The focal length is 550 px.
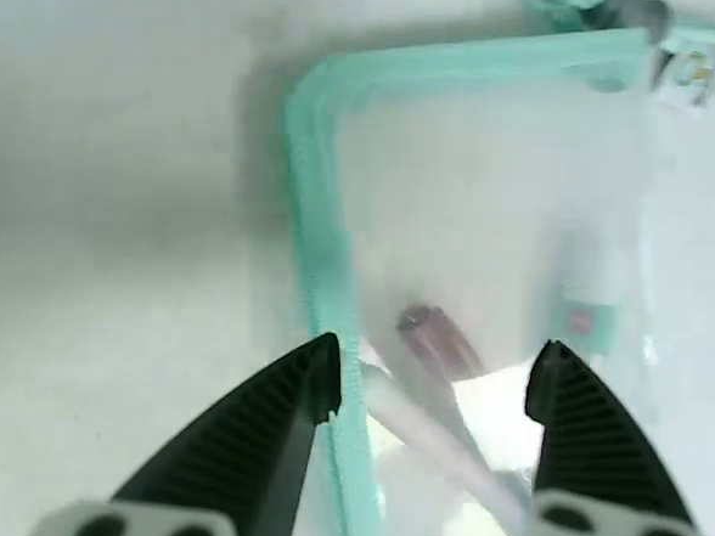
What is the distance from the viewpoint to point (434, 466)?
0.691ft

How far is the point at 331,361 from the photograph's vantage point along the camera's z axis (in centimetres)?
12.9

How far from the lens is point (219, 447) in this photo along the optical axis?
9.5 centimetres

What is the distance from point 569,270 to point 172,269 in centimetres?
16.3

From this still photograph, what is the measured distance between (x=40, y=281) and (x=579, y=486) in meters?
0.134

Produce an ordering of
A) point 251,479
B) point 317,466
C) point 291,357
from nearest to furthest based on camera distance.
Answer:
point 251,479 → point 291,357 → point 317,466

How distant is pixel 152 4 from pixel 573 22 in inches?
6.28

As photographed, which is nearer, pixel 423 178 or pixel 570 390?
pixel 570 390

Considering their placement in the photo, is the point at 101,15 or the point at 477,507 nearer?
the point at 101,15

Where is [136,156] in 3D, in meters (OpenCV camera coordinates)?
(-0.060, -0.031, 0.152)

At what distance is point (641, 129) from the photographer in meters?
0.247

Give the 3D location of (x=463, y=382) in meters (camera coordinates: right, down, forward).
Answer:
(0.041, 0.044, 0.215)

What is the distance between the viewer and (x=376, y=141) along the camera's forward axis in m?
0.189

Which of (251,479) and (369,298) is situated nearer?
(251,479)

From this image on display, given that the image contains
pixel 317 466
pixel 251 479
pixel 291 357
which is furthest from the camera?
pixel 317 466

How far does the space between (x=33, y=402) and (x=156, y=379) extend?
0.100 feet

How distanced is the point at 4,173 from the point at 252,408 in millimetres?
93

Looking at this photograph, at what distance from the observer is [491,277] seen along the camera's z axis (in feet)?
0.712

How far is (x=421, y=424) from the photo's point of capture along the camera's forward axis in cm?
20.0

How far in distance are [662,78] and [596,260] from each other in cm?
8.8

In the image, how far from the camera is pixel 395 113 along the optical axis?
0.191m

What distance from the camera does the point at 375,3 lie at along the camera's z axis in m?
0.182

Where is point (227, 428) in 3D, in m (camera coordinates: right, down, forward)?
(-0.023, 0.029, 0.100)
